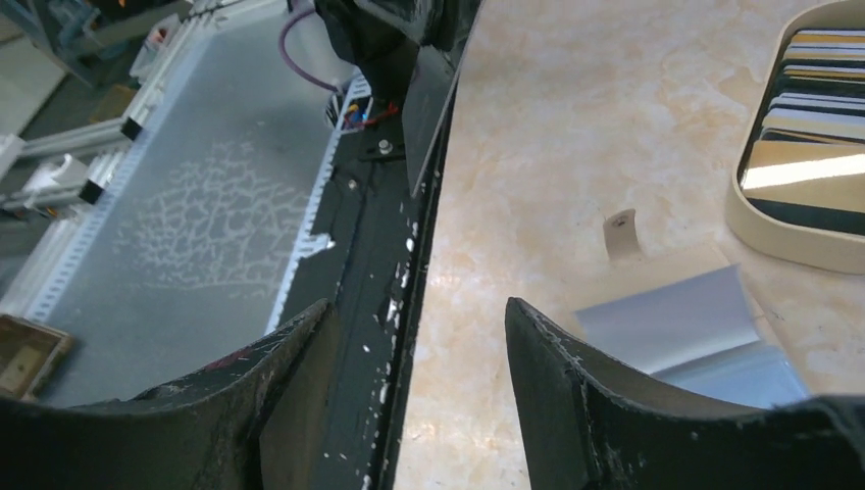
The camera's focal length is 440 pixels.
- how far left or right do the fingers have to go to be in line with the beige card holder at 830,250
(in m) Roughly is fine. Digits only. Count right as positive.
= 0.22
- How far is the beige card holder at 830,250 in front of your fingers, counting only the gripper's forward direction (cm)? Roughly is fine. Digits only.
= 7
